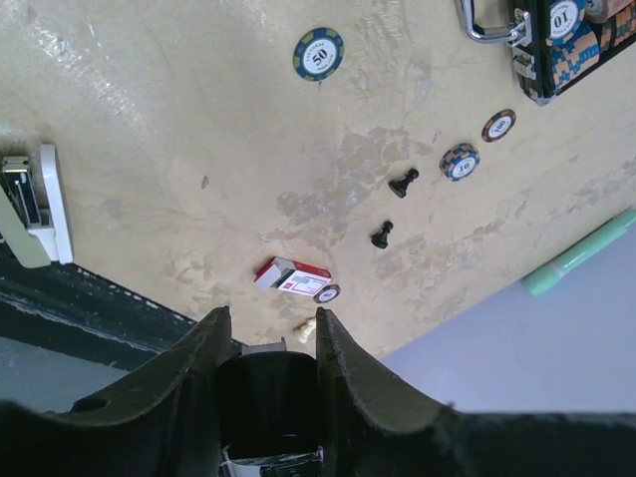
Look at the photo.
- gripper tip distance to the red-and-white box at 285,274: 36.0 cm
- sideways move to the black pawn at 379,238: right: 10.9 cm
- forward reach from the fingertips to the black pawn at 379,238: 27.1 cm
